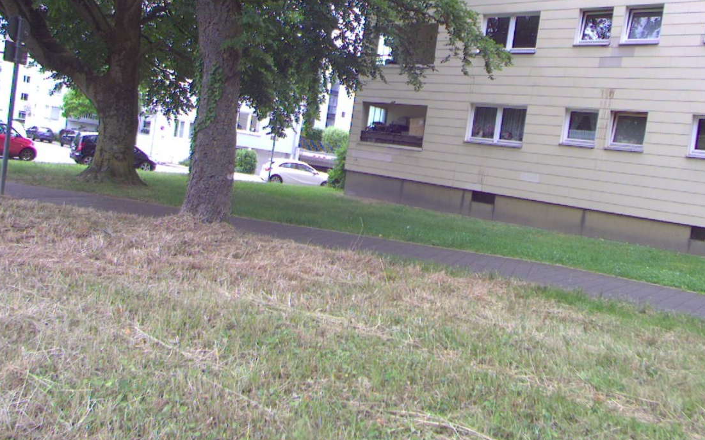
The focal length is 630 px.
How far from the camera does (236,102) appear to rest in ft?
26.0

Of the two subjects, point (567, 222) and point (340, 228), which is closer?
point (340, 228)

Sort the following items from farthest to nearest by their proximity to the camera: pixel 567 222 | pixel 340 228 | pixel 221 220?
1. pixel 567 222
2. pixel 340 228
3. pixel 221 220

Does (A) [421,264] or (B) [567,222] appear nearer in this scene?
(A) [421,264]

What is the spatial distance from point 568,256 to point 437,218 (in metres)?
6.26

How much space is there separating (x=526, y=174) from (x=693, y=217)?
14.7ft

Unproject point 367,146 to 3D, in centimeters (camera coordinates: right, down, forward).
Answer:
(51, -251, 2197)

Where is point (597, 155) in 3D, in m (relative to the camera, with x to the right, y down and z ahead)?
(6.44, -1.65, 16.53)

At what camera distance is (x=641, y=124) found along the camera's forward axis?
635 inches

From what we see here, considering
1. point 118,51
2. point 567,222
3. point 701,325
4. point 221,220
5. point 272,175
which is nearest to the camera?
point 701,325

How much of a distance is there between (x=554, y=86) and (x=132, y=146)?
11.3 metres

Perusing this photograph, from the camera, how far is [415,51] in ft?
45.5

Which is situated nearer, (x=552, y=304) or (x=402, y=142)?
(x=552, y=304)

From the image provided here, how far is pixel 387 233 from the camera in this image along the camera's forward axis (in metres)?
12.0

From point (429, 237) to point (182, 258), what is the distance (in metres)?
6.29

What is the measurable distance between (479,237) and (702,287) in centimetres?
452

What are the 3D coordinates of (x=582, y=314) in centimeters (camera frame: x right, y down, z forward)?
(233, 92, 645)

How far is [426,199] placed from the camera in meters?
20.2

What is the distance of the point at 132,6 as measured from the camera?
606 inches

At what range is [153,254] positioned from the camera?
21.1ft

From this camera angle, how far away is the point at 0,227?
7.15m

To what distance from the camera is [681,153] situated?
1517 cm

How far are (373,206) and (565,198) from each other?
547 cm
